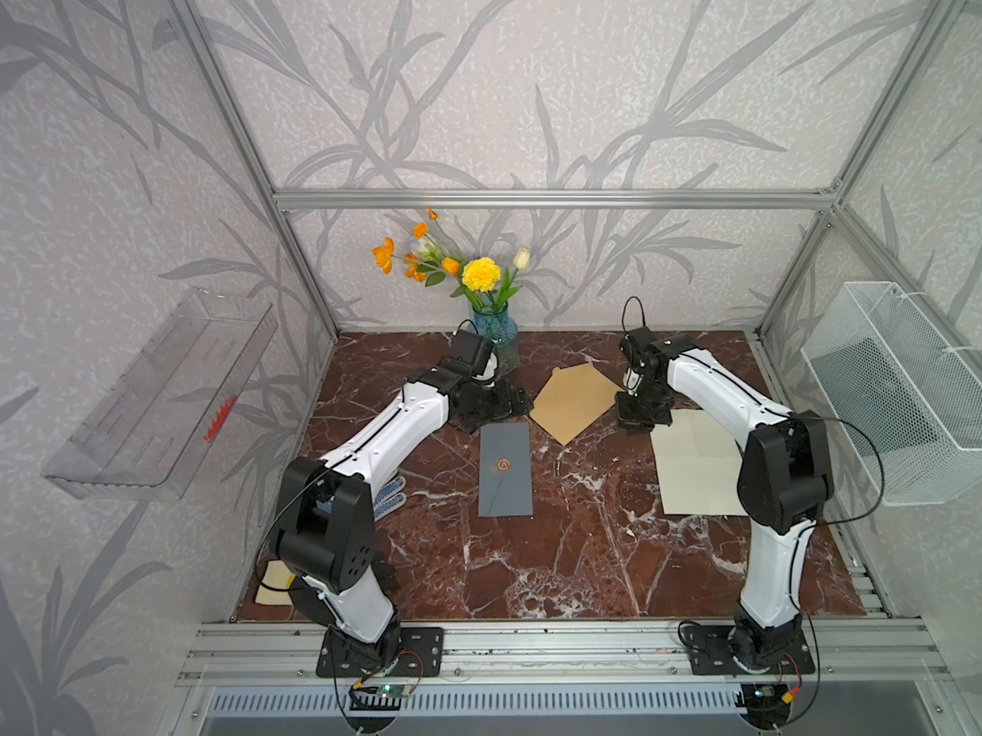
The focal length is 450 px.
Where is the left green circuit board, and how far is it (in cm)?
(382, 697), 72.5 cm
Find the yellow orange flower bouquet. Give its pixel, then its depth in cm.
(427, 257), 102.9 cm
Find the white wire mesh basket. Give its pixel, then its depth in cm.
(938, 441), 60.7 cm
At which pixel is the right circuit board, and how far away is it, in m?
(766, 707), 0.702 m
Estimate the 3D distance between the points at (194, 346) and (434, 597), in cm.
60.2
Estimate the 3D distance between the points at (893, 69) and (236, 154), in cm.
120.9
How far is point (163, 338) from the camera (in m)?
0.705
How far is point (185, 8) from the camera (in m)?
0.705
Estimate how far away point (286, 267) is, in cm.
106.0
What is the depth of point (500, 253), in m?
1.093
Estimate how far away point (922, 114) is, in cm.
77.9
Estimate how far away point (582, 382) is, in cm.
111.7
